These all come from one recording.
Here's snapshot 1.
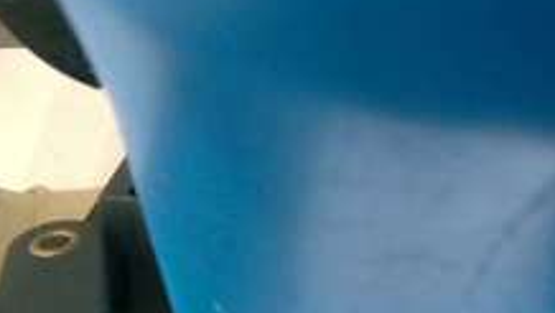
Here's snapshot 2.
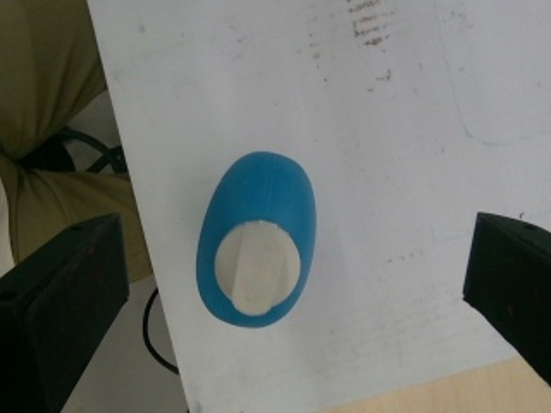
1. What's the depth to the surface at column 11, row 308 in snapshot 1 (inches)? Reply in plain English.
About 2.6 in from the camera.
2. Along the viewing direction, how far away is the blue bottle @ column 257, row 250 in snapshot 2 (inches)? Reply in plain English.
The blue bottle @ column 257, row 250 in snapshot 2 sits about 5.4 in away.
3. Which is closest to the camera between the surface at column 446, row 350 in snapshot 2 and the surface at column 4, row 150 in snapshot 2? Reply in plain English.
It looks like the surface at column 446, row 350 in snapshot 2 is nearer.
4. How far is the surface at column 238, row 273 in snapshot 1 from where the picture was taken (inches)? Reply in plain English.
Looks like 2.5 in.
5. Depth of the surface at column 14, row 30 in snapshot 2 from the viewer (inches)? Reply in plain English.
Its depth is about 16.6 in.
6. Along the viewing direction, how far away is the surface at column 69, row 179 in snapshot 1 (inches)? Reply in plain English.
The surface at column 69, row 179 in snapshot 1 sits about 42.5 in away.
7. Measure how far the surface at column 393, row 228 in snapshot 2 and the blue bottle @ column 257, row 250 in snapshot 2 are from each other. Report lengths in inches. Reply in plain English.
I'd say 9.4 in.
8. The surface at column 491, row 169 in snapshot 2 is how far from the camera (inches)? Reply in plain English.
Roughly 13.9 in from the viewpoint.
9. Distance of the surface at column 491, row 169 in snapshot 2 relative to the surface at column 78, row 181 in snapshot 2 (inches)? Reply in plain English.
Around 18.1 in.
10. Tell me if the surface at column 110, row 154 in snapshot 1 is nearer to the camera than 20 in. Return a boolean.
False
